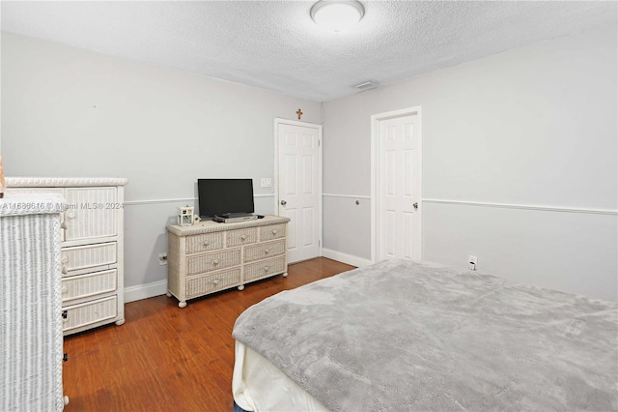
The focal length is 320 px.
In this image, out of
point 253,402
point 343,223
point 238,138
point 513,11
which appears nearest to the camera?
point 253,402

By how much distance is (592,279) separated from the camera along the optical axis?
256cm

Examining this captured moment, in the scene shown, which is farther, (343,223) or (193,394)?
(343,223)

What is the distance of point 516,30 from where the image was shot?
251 cm

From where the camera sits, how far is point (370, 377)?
104 centimetres

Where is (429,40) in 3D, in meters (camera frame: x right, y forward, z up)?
(1.01, 2.68, 1.39)

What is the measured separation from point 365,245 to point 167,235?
2474mm

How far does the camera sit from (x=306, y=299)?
1.61 meters

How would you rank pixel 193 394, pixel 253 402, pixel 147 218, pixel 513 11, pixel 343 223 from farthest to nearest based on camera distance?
pixel 343 223
pixel 147 218
pixel 513 11
pixel 193 394
pixel 253 402

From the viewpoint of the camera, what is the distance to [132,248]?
126 inches

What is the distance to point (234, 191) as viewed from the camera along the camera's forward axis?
12.4 ft

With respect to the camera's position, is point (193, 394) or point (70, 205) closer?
point (193, 394)

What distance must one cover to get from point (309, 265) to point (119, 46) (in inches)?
129

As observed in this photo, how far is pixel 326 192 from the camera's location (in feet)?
15.9

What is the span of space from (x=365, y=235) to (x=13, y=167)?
3688 mm

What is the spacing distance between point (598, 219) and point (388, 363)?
2.49 m

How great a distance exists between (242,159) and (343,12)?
2.24 meters

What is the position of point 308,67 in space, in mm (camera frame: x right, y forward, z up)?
(-5, 3285, 1427)

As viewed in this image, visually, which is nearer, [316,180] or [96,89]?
[96,89]

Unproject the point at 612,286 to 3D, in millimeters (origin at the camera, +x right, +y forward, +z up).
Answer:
(2354, 2473, -625)

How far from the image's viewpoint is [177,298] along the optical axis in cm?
320

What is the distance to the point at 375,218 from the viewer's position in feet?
13.8

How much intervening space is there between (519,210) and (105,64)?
4.05m
